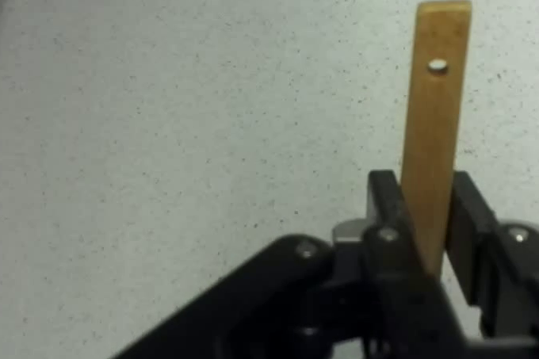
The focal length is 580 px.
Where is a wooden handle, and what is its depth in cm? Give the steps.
Pixel: (438, 43)
Endpoints: (405, 133), (455, 139)
Apparent span = √((455 - 405)² + (139 - 133)²) = 50 px
Actual span ≈ 1.3 cm
Depth = focal length · actual span / apparent span = 580 · 1.3 / 50 = 15.1 cm
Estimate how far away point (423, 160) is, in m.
0.150
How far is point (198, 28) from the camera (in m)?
0.439
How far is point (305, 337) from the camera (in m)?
0.122
